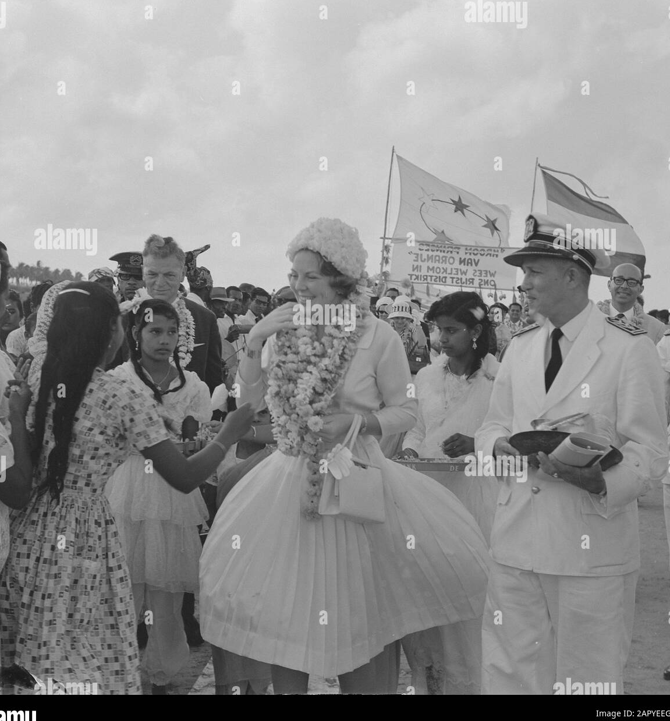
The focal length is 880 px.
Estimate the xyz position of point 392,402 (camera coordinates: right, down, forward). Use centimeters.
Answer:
(27, 19, 409)

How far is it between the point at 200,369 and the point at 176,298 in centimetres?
49

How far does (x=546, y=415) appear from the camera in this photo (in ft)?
11.8

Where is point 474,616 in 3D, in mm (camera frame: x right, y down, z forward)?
(641, 1181, 4080)

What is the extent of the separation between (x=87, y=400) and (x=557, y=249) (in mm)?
1956

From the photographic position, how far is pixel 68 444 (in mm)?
3292

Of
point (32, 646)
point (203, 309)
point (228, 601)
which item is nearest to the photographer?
point (32, 646)

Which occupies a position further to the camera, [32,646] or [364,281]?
[364,281]

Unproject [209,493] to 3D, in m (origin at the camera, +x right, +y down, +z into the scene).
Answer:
(-0.80, 0.85, 5.60)

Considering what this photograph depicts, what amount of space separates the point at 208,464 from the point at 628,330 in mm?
1775

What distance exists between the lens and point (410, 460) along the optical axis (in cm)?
484

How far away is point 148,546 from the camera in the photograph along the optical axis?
4697 millimetres

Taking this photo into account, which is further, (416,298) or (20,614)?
(416,298)

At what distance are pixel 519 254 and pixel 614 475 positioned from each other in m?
0.97

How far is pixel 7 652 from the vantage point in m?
3.33

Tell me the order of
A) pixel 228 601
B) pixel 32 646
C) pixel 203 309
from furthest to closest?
pixel 203 309 → pixel 228 601 → pixel 32 646

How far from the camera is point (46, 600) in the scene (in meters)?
3.25

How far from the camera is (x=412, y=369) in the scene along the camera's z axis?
12058mm

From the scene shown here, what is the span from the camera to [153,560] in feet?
15.4

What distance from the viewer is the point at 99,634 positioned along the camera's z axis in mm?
3298

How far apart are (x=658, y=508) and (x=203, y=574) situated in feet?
26.4

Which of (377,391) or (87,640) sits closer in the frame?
(87,640)

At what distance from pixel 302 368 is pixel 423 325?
11.4 meters
